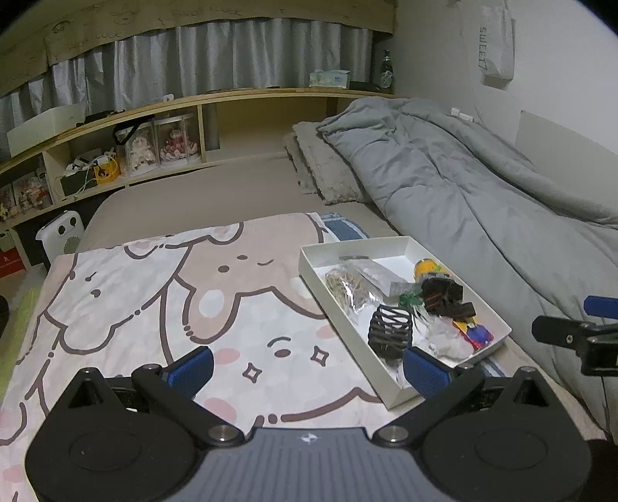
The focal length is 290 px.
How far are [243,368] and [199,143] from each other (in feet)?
3.263

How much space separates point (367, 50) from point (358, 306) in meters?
1.501

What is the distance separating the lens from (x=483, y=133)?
763 millimetres

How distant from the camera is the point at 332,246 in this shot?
55.0cm

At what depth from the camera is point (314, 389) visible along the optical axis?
370mm

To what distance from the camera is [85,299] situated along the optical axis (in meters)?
0.455

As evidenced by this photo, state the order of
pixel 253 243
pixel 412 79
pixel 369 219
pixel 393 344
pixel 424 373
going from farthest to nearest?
1. pixel 412 79
2. pixel 369 219
3. pixel 253 243
4. pixel 393 344
5. pixel 424 373

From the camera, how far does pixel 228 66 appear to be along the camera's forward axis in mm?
1042

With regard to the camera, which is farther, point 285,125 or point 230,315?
point 285,125

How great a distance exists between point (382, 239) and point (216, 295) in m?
0.352

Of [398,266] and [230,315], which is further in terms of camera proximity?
[398,266]

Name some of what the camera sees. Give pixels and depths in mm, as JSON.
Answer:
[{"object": "cartoon-print blanket", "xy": [162, 293], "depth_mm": 493}, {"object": "rumpled grey duvet", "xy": [474, 193], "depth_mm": 603}, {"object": "grey pillow", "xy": [324, 170], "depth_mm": 861}, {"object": "shallow white box", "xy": [389, 247], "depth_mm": 607}, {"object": "silver pouch", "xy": [380, 275], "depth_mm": 508}, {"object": "wooden shelf", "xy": [116, 155], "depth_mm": 943}]

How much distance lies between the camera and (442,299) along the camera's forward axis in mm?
484

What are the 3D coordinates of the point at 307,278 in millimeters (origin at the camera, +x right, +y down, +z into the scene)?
(-3, -7, 510)

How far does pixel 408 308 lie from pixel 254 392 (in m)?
0.293

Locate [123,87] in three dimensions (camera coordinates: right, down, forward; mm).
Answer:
(-851, -891, 885)

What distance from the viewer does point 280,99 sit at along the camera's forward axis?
3.883 feet

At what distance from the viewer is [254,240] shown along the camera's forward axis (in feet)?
2.080
